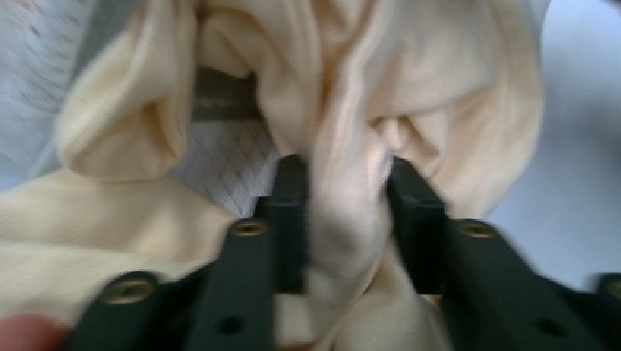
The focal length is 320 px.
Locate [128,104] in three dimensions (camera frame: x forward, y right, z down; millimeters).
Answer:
(90, -52, -20)

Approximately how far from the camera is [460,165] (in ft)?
0.37

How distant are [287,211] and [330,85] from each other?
0.04 m

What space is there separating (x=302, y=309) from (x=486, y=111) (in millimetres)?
97

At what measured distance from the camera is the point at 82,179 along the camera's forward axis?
0.332 feet

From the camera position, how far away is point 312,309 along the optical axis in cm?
8.0

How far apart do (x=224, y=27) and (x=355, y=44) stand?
4.0 cm

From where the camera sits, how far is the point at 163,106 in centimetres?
9.7

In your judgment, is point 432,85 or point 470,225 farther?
point 432,85

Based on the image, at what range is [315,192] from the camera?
0.09m

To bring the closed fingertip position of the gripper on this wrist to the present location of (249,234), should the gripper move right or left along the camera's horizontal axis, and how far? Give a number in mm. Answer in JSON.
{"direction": "left", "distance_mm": 23}

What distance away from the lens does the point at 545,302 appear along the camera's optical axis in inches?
2.00

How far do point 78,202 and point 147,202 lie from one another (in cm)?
2.0

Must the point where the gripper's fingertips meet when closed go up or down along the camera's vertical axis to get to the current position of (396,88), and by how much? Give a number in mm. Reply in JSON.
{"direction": "up", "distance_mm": 29}

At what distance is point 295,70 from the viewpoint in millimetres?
93

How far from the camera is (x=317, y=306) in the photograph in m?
0.08

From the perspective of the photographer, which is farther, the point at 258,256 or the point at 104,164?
the point at 104,164

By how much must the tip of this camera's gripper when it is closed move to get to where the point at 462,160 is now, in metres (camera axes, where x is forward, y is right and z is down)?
(0.001, 0.044, -0.008)

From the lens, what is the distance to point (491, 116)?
11.8 cm

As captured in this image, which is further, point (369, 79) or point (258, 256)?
point (369, 79)

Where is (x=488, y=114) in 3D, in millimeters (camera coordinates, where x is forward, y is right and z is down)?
(118, 66, -23)

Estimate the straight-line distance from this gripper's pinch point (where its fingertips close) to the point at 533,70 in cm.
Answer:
8.5

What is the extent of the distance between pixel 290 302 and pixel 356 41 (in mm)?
73

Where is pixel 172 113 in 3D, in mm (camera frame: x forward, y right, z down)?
(98, -43, -19)

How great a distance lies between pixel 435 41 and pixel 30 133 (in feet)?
0.46
